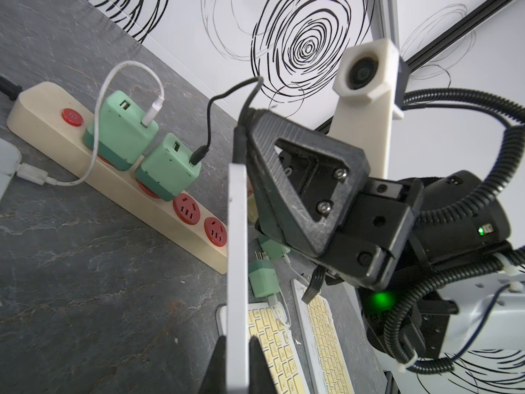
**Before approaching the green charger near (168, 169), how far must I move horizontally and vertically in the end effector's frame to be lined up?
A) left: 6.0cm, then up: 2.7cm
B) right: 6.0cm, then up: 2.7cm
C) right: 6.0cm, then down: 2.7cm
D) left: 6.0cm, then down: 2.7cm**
A

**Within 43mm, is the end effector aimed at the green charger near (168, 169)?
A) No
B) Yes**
A

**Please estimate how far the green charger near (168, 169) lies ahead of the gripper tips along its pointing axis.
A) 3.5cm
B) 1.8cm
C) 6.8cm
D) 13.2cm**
D

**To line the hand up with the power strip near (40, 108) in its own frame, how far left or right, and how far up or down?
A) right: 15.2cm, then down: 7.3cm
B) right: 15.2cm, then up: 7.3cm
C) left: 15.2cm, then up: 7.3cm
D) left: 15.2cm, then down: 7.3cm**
C

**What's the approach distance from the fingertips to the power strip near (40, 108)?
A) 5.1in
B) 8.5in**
A

